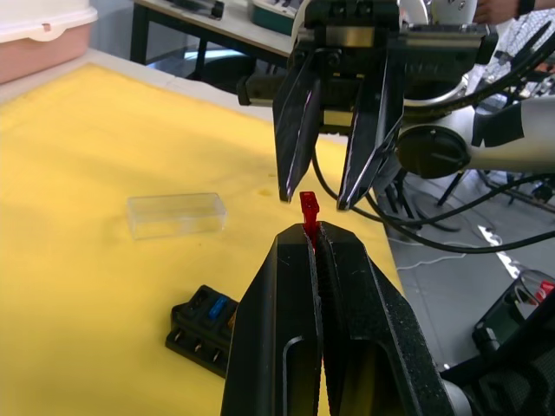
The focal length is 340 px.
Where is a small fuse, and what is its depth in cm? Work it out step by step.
Location: (310, 209)
Endpoints: (307, 191), (315, 242)
Span in pixels = √((315 − 307)² + (242 − 191)²) = 52 px
True span ≈ 1.5 cm
Depth = focal length × true span ÷ span in pixels = 340 × 1.5 ÷ 52 = 9.8 cm
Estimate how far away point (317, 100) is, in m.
0.136
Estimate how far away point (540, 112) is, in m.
0.278
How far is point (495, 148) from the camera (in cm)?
29.1
